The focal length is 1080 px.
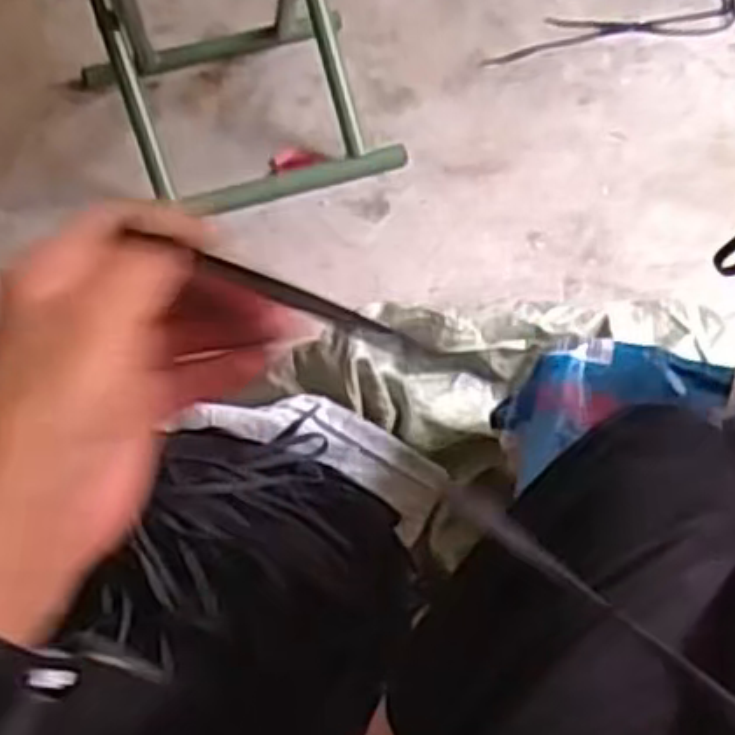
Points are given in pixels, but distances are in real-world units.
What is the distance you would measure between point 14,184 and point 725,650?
1085 millimetres

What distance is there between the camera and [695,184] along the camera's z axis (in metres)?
1.174

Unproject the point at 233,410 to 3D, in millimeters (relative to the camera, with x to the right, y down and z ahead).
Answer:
(-108, 39, 930)

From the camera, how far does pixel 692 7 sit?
4.516 feet

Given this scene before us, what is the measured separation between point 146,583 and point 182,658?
71 millimetres

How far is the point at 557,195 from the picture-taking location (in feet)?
3.872

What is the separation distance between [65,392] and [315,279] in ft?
2.717

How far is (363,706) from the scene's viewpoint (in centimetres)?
77.9

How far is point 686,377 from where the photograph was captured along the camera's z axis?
0.797 metres

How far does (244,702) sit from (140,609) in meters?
0.108

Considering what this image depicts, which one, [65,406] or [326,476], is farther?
[326,476]

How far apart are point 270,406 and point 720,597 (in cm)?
57.3

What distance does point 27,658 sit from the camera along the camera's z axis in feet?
1.048

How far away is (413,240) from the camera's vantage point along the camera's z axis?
3.846ft

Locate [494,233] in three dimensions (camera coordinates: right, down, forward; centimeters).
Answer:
(13.7, -13.9, 116.6)

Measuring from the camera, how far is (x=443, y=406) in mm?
941

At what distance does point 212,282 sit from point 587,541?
193 mm

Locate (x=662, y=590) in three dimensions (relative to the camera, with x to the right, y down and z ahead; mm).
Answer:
(111, 84, 394)

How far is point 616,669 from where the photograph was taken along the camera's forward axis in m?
0.386
